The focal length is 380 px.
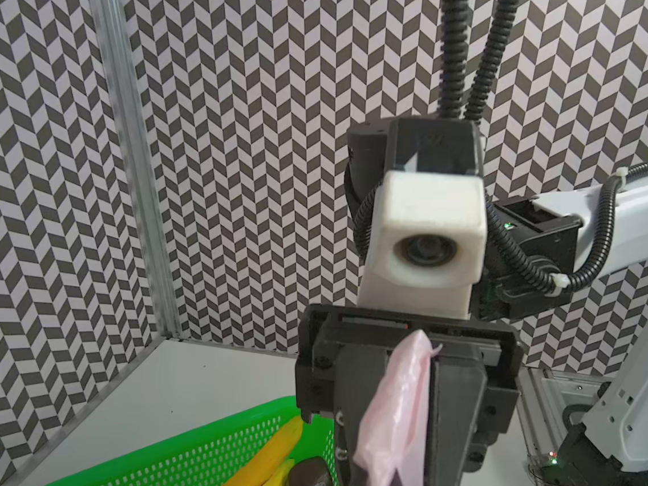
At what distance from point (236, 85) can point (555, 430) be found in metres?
0.735

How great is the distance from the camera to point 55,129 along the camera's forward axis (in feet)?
1.933

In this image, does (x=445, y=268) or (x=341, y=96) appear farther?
(x=341, y=96)

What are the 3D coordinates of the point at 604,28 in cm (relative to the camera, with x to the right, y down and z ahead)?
(38.5, -27.6, 50.4)

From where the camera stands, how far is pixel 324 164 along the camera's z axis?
2.173 ft

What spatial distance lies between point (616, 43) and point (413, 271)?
59.7 cm

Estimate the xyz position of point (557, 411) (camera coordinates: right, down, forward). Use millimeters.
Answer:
(403, 272, 612)

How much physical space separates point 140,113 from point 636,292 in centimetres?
90.0

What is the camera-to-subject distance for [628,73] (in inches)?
20.18

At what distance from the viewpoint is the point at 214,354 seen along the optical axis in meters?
0.749

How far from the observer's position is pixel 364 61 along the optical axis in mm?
591

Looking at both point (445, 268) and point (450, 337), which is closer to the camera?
point (445, 268)

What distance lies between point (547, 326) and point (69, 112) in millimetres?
846

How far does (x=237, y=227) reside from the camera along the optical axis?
0.744 m

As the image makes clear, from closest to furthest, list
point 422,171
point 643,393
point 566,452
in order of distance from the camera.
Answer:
point 422,171, point 643,393, point 566,452

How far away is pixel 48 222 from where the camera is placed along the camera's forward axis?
0.590 m

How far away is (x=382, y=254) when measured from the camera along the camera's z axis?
0.120 meters

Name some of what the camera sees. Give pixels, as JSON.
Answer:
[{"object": "thin pale-pink plastic bag", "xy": [392, 425]}]
